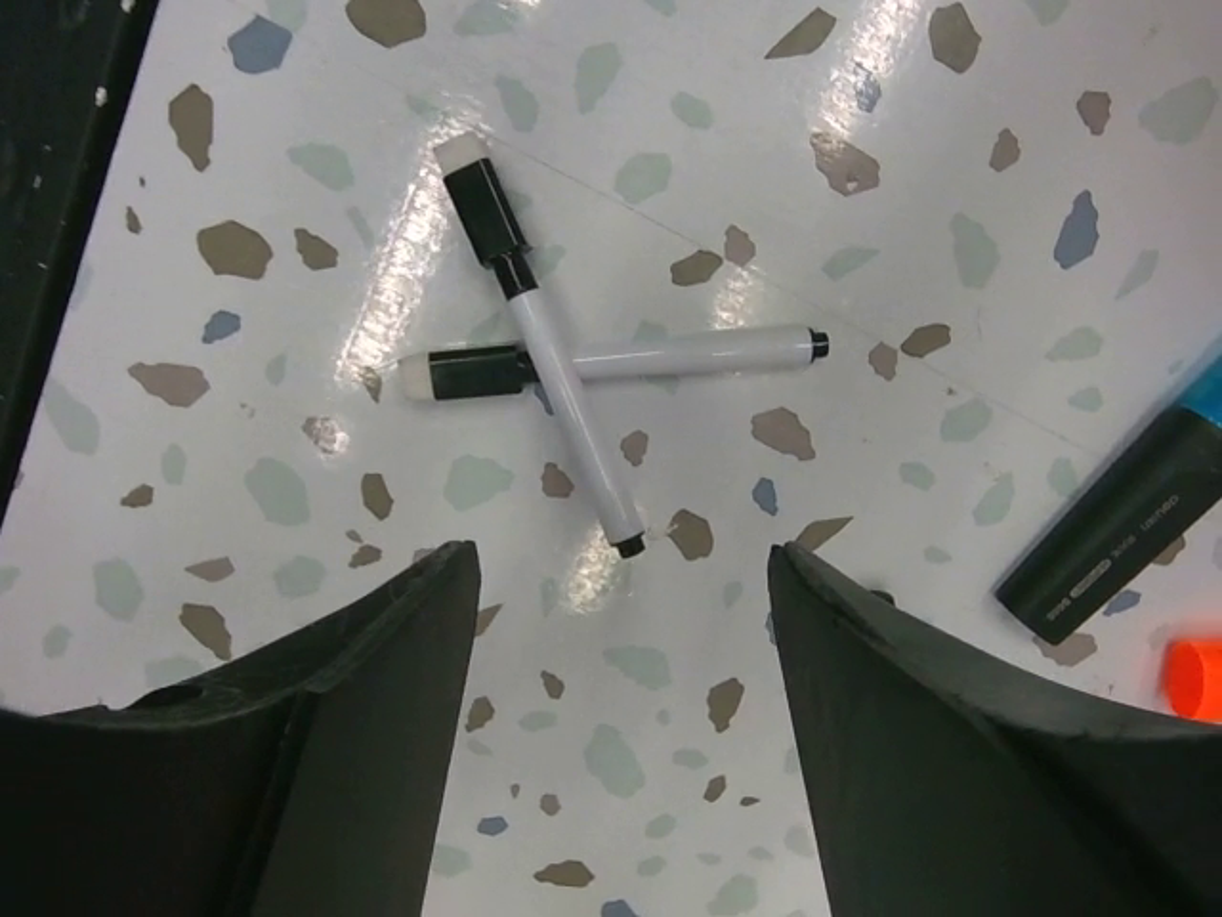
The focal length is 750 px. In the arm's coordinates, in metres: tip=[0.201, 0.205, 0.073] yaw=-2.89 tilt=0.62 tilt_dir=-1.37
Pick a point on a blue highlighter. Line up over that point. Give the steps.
Blue highlighter: at (1165, 482)
Going straight down, the gripper lands at: (613, 488)
Error right in the picture ≈ 0.151 m
Error up in the picture ≈ 0.000 m
Picture right, in the arm's axes = (cos(yaw), sin(yaw)) = (cos(-2.89), sin(-2.89)) = (-0.969, -0.249)
Picture up, in the arm's axes = (-sin(yaw), cos(yaw)) = (0.249, -0.969)
Move = error right * picture right + error up * picture up = 0.151 * (-0.969, -0.249) + 0.000 * (0.249, -0.969) = (-0.146, -0.038) m
Target = tip + move = (0.201, 0.205) + (-0.146, -0.038) = (0.055, 0.167) m
Length of the move = sqrt((-0.146)^2 + (-0.038)^2) = 0.151 m
Lined up before the move (within 0.02 m)? 0.151 >= 0.02, so no
